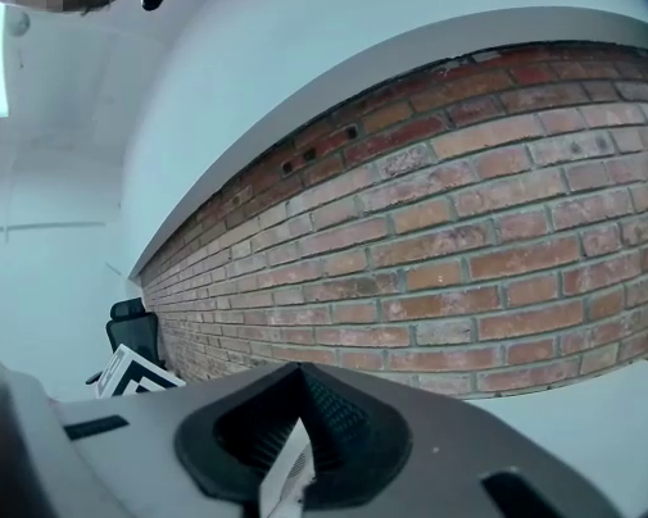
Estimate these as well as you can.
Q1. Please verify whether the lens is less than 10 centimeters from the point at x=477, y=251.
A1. no

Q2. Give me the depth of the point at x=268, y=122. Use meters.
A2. 0.378 meters from the camera.

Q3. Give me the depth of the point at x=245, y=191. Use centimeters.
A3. About 59.3 centimeters from the camera.

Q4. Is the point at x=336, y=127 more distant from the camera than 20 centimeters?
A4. yes

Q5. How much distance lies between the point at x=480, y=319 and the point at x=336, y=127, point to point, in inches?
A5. ~20.1 inches

